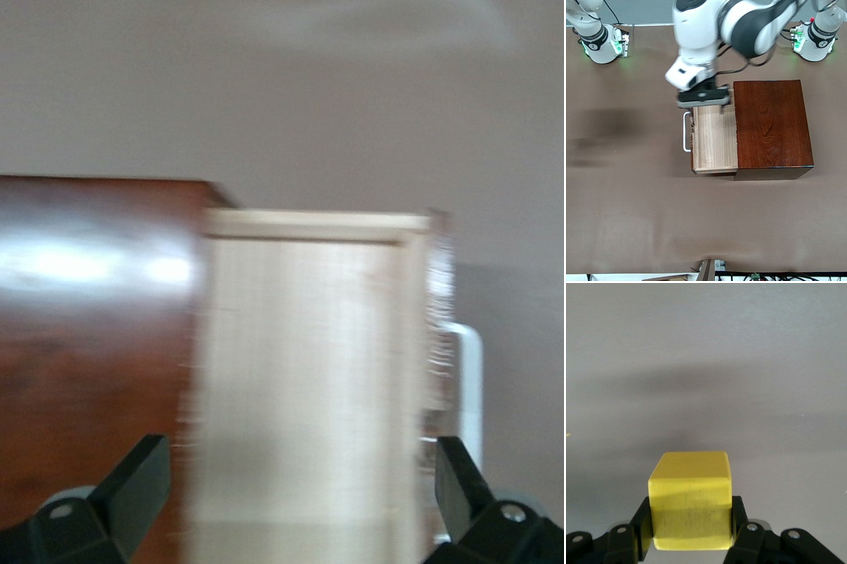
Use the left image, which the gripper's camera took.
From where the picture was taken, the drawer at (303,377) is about 37.3 cm away.
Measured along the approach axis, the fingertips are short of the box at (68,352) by 13.7 cm.
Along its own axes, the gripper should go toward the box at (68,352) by 16.4 cm to the left and 0.6 cm up.
